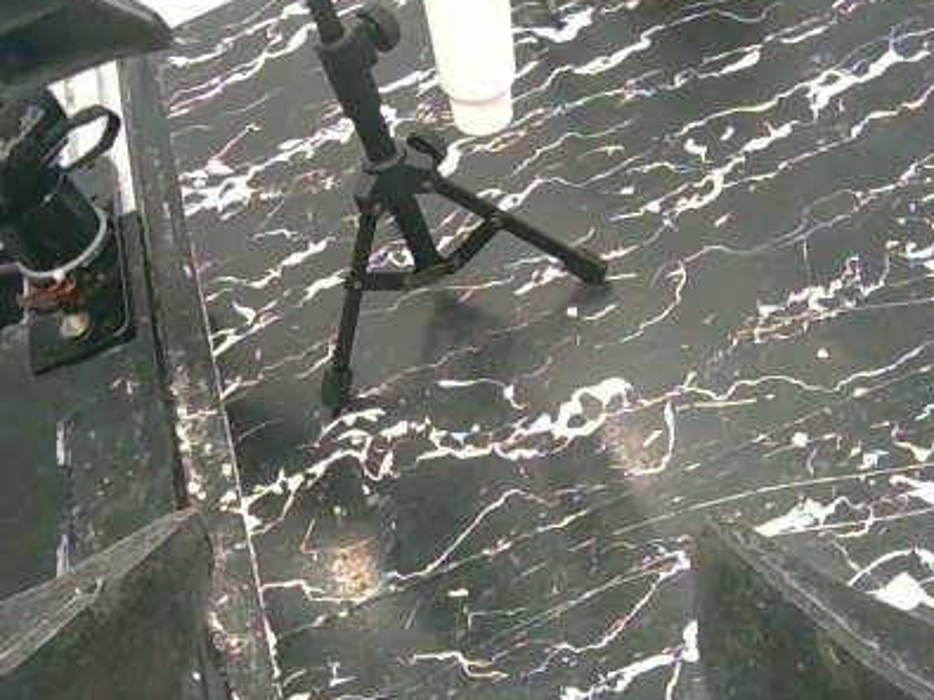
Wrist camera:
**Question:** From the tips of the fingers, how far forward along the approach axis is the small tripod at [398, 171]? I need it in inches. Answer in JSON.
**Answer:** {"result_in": 11.7}

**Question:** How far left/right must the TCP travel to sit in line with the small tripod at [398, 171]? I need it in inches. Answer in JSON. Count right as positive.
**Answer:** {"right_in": -1.0}

